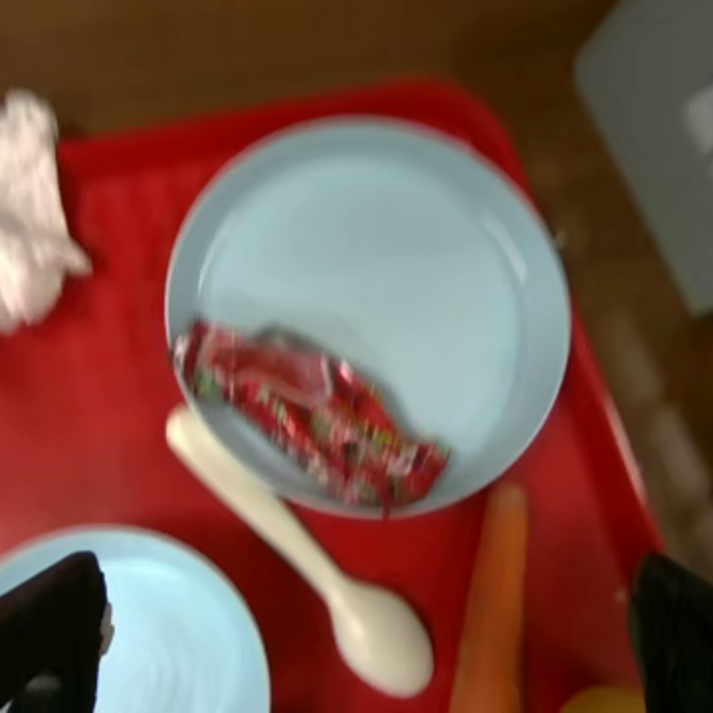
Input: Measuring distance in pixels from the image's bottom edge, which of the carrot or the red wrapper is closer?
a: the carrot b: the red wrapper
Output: a
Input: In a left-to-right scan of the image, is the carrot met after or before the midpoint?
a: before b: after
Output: b
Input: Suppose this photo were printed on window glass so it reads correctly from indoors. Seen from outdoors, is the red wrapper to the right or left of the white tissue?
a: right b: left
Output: b
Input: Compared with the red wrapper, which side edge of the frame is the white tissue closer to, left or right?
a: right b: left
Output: b
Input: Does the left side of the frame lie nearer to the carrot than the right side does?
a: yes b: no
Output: b
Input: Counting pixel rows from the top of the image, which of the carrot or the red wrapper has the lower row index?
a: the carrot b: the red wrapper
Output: b
